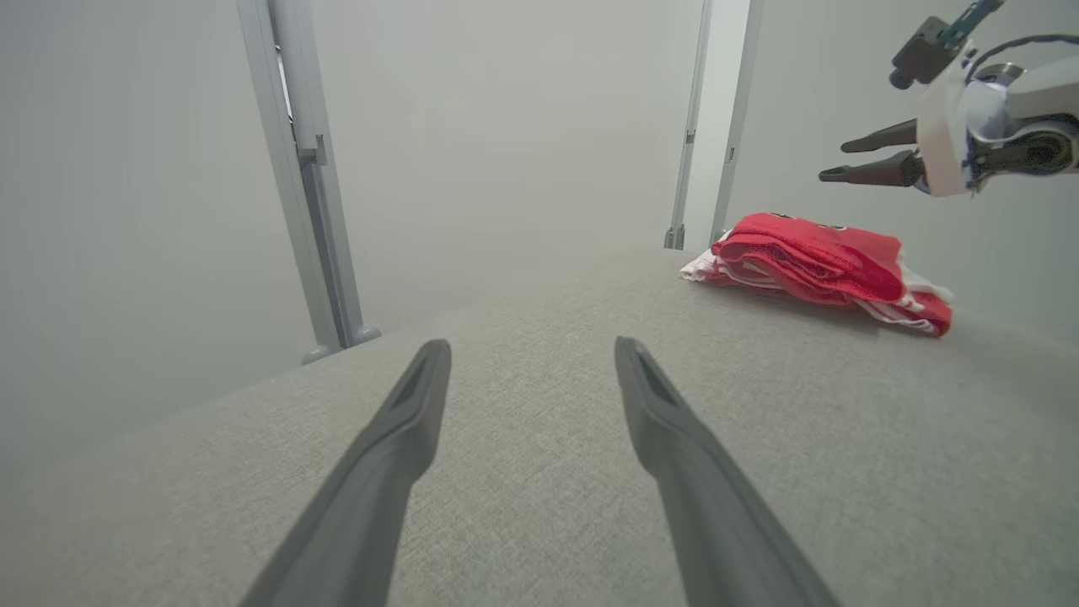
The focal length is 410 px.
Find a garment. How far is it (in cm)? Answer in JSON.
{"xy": [809, 260], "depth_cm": 30.8}
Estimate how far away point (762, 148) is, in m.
1.03
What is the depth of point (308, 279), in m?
0.52
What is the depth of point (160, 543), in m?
0.14
